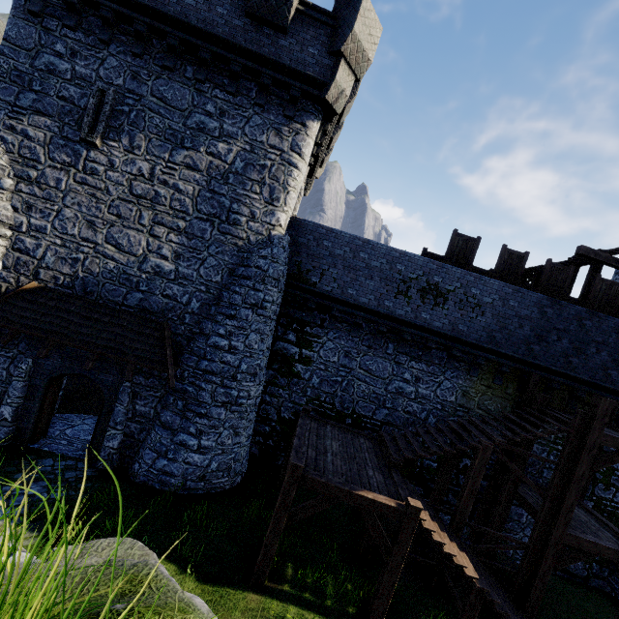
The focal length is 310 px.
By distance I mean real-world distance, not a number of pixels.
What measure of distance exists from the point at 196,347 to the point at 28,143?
8156 mm

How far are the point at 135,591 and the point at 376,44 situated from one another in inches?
553

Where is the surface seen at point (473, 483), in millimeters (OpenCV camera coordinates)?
(4900, 5189, 9250)

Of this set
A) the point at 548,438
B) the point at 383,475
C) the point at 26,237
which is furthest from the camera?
the point at 548,438

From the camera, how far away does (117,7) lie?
9242mm

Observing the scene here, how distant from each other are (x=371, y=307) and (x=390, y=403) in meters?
4.10

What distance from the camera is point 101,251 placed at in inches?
397

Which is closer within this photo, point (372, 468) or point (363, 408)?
point (372, 468)

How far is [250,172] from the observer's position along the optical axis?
1045cm

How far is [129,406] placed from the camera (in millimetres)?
10547

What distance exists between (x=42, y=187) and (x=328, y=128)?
9682 mm

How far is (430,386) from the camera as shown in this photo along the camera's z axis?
41.3 ft

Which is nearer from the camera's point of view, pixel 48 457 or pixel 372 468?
pixel 372 468

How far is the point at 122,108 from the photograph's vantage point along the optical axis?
984 cm

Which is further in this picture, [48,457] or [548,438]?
[548,438]

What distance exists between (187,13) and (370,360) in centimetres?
1315

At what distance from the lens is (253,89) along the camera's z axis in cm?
1026

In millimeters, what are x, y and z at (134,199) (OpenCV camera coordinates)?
(-5689, -3577, 10086)

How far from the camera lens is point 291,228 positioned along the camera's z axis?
12.2 m

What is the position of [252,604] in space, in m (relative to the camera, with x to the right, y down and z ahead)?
(-1.30, 6.81, 7.14)

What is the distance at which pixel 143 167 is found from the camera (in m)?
10.0

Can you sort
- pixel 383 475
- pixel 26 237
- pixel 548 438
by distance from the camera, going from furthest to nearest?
pixel 548 438, pixel 26 237, pixel 383 475

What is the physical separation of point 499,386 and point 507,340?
1.96m
